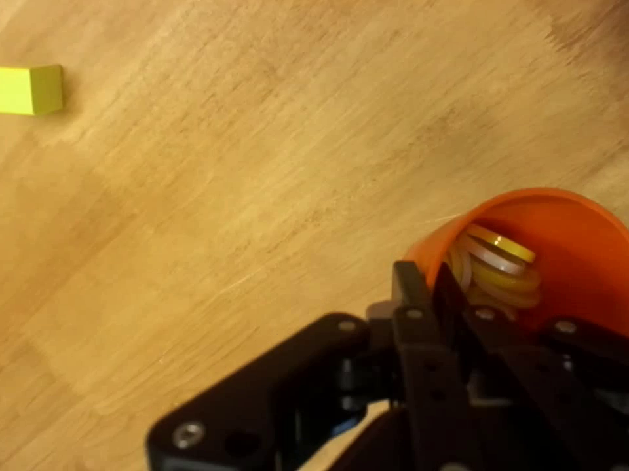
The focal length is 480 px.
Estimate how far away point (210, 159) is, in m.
0.322
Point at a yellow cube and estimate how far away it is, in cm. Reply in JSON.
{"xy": [23, 89], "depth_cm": 30.4}
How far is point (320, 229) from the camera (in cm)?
32.0
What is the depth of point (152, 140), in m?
0.327
